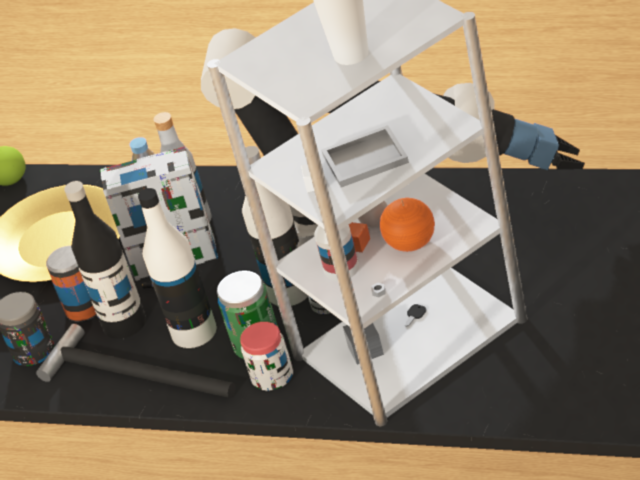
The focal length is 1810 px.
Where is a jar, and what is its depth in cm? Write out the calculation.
Location: (266, 356)
Edges: (255, 323), (277, 388)
Apparent size = √((277 − 255)² + (388 − 323)²) = 69 px
Physical size ≈ 11.0 cm
Distance from the camera = focal length × physical size / apparent size = 1810 × 11.0 / 69 = 288.6 cm
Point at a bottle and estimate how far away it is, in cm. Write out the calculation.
Location: (175, 277)
Edges: (150, 274), (194, 259)
Apparent size = √((194 − 150)² + (274 − 259)²) = 46 px
Physical size ≈ 7.4 cm
Distance from the camera = focal length × physical size / apparent size = 1810 × 7.4 / 46 = 291.2 cm
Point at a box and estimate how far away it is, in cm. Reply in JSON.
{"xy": [173, 199], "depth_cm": 302.4}
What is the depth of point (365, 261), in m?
2.734
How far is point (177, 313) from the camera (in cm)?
291.7
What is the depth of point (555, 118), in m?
4.717
